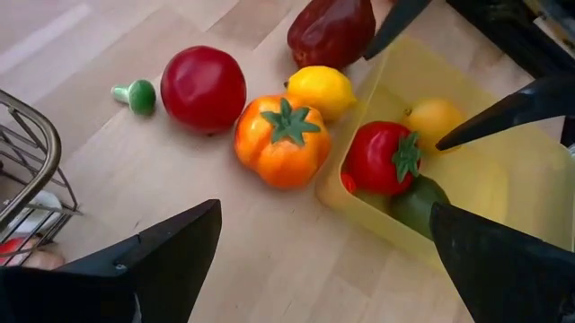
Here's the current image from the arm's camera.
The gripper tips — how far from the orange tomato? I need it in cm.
11.9 centimetres.
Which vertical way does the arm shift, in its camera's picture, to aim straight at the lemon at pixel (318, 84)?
Up.
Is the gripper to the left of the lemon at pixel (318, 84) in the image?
Yes.
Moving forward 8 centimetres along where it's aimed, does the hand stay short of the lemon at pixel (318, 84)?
Yes.
